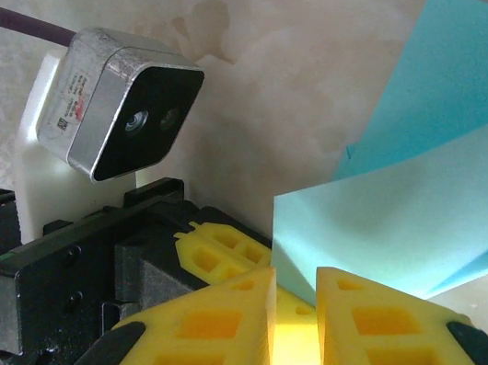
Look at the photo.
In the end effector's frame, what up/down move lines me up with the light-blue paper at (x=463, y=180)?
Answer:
up 0.8 in
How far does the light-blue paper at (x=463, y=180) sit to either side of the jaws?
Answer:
right 1.8 in
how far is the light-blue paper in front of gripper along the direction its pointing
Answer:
approx. 0.7 in
